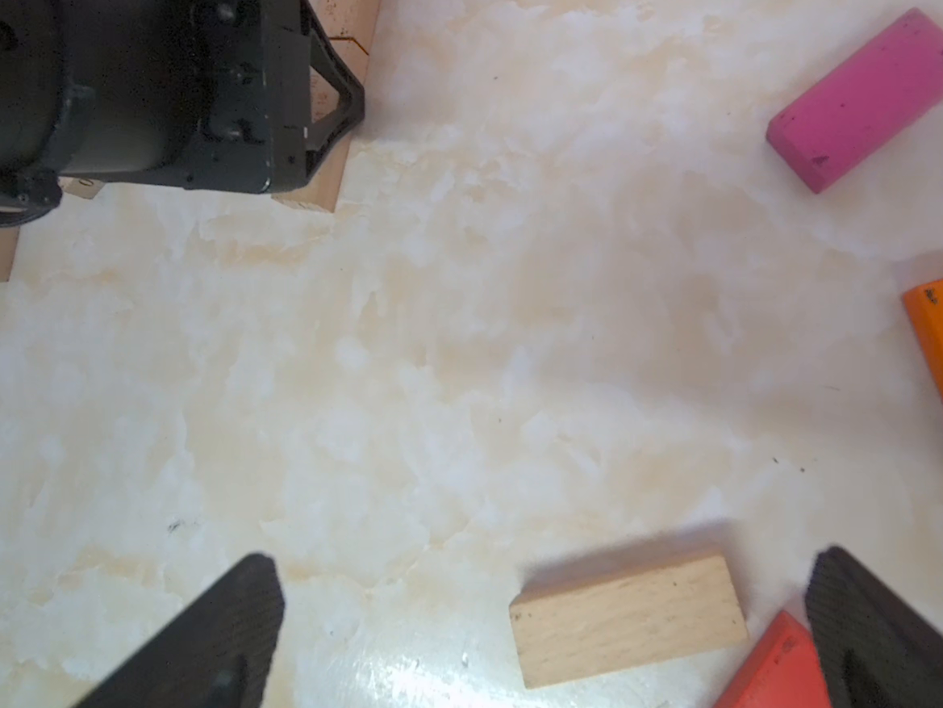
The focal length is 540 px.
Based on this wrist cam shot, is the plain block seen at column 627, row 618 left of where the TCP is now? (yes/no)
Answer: no
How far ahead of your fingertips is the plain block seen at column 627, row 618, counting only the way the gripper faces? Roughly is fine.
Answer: 5 centimetres
